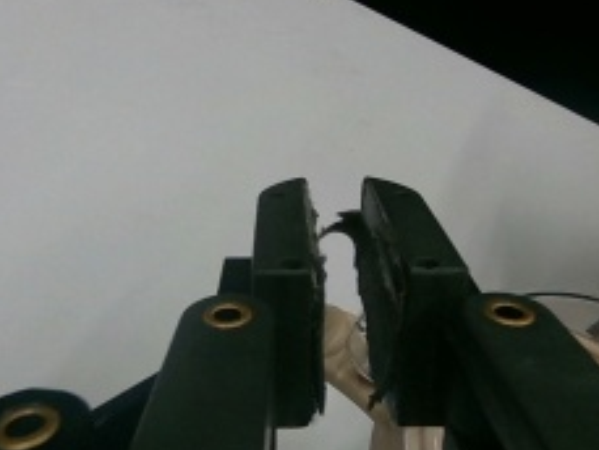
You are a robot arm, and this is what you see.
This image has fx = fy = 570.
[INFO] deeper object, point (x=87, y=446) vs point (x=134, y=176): point (x=134, y=176)
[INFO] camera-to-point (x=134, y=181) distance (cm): 26.2
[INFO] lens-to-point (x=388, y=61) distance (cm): 43.2
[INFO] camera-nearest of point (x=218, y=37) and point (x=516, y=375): point (x=516, y=375)
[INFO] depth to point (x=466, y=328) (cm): 7.3
